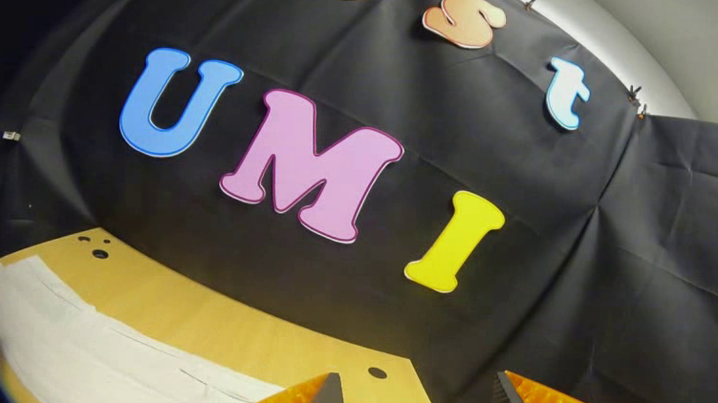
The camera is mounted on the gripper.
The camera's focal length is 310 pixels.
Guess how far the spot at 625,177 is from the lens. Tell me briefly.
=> Approximately 0.679 m.
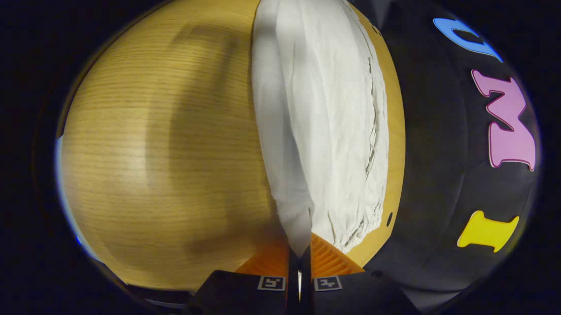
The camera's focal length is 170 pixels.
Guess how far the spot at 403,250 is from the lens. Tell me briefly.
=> Approximately 0.441 m.
